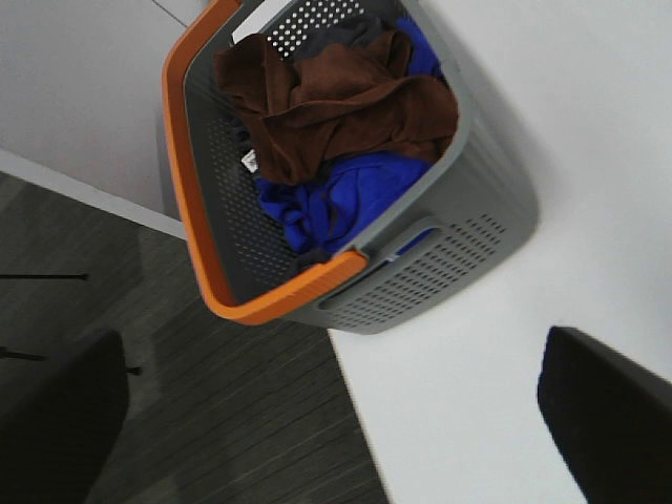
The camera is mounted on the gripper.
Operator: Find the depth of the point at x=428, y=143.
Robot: approx. 49.4 cm
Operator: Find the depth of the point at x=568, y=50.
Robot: approx. 51.0 cm
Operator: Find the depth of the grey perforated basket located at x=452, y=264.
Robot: approx. 44.0 cm
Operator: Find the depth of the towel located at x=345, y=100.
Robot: approx. 49.5 cm
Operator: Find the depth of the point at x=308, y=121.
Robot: approx. 52.2 cm
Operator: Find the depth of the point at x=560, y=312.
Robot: approx. 44.2 cm
